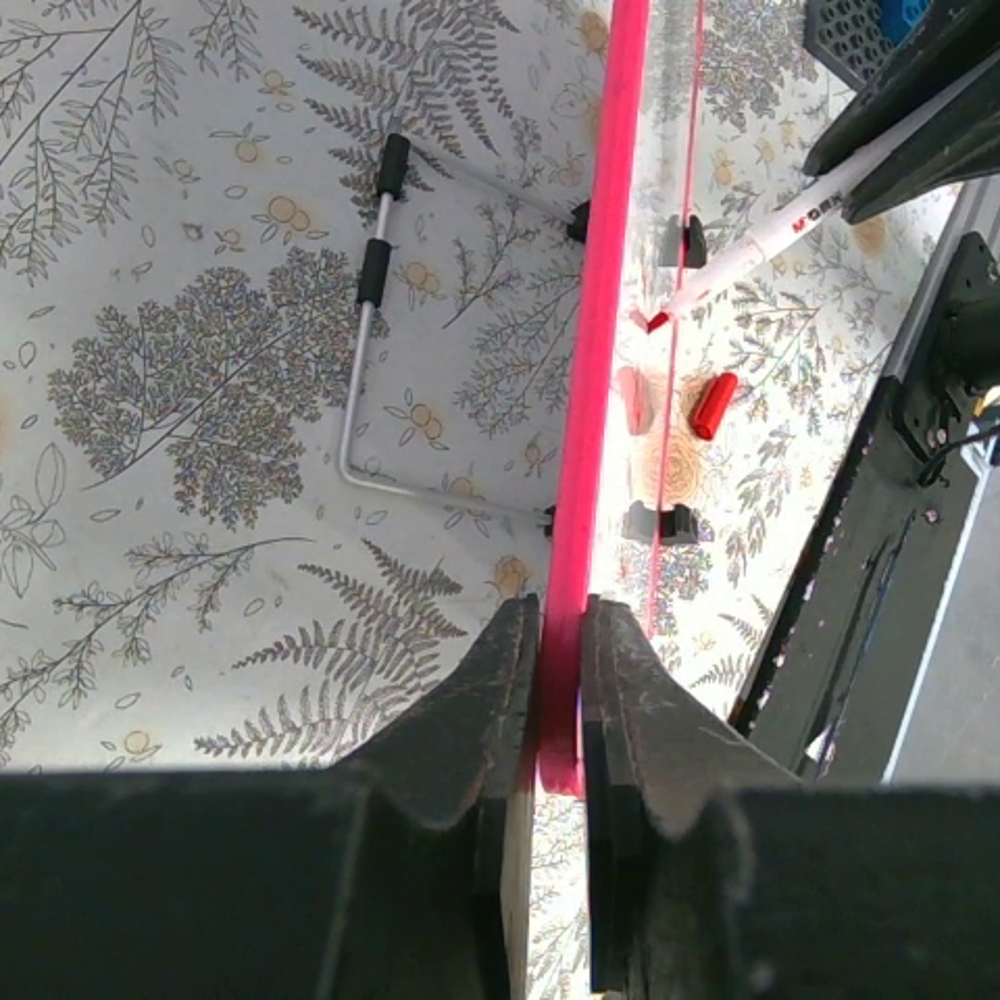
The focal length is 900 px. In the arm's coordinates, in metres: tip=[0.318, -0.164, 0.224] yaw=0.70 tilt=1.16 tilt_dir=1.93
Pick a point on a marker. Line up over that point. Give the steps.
Marker: at (803, 213)
Spot straight below the gripper: (210, 642)
Gap right in the image ≈ 0.084 m
Gap up in the image ≈ 0.107 m
Image right, in the arm's axes = (cos(yaw), sin(yaw)) = (cos(0.70), sin(0.70)) = (0.765, 0.644)
Image up, in the arm's axes = (-sin(yaw), cos(yaw)) = (-0.644, 0.765)
Move = gap right * image right + gap up * image up = 0.084 * (0.765, 0.644) + 0.107 * (-0.644, 0.765) = (-0.005, 0.136) m
Goal = tip + move = (0.318, -0.164) + (-0.005, 0.136) = (0.313, -0.028) m
Length of the move = sqrt((-0.005)^2 + 0.136^2) = 0.136 m
Lined up before moving (within 0.02 m)? 0.136 >= 0.02, so no
